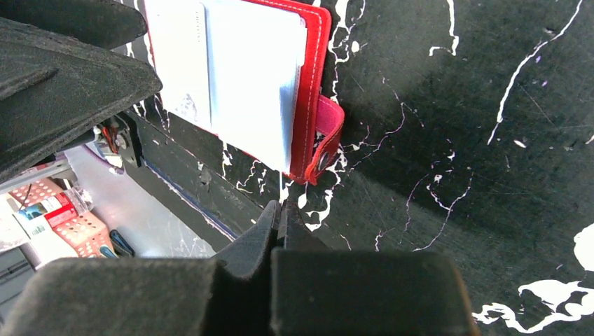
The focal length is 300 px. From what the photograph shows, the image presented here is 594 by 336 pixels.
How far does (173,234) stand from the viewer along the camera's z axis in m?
0.427

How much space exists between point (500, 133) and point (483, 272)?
7.4 cm

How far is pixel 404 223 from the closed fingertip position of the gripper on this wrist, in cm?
7.1

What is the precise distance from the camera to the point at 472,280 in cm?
15.7

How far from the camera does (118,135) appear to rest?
37.0cm

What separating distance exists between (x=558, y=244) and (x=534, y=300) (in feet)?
0.115

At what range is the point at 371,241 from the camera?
191mm

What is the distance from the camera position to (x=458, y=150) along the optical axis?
133mm

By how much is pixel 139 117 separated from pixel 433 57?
0.308m

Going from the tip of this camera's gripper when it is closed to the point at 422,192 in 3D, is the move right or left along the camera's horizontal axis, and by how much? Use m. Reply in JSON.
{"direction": "right", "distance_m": 0.071}

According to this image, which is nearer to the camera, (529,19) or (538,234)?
(529,19)

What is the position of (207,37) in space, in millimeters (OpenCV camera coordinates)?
(-56, -83, 187)

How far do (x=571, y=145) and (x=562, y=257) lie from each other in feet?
0.164

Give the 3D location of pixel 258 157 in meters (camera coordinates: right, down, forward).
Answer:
(-0.027, -0.010, 0.207)

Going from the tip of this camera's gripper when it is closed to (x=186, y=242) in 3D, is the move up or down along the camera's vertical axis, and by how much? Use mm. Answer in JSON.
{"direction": "down", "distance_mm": 78}

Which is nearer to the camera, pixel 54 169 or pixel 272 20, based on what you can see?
pixel 272 20

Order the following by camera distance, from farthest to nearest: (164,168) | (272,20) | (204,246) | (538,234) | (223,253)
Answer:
(204,246), (164,168), (272,20), (538,234), (223,253)

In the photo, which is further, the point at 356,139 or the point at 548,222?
the point at 356,139

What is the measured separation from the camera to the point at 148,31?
9.31 inches

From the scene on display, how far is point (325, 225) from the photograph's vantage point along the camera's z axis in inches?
8.33

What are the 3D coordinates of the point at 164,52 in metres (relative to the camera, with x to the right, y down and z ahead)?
(-0.098, -0.088, 0.222)

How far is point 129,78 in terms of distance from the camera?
4.74 inches

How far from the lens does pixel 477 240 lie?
146 millimetres

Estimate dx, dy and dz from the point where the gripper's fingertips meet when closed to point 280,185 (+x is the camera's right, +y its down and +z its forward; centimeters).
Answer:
(-0.5, -0.7, 7.3)

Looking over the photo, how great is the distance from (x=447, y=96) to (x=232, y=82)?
12.5cm

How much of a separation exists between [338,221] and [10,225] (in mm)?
709

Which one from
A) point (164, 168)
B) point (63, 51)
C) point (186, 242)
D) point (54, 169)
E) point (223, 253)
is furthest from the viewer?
point (54, 169)
